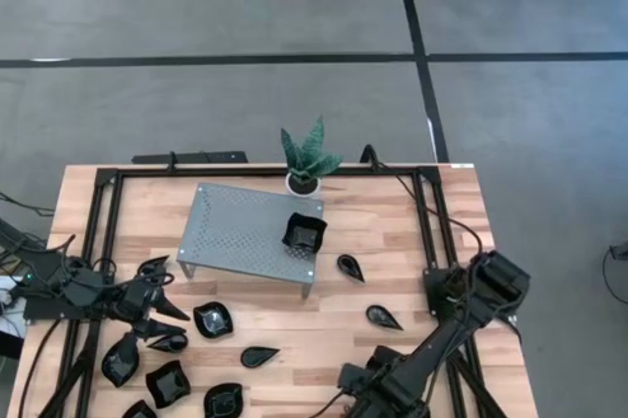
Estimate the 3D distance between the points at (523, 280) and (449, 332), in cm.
14.3
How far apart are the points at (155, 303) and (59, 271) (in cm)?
18.3
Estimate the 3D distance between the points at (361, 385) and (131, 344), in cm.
45.7
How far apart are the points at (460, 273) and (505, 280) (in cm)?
24.3
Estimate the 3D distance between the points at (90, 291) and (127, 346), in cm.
11.5
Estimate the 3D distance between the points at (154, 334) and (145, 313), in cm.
4.4
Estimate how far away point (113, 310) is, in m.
0.74
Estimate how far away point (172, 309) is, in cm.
77.0
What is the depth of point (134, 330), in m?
0.72
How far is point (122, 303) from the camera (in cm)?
69.5
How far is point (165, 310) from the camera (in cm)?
78.0
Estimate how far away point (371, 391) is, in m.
0.72
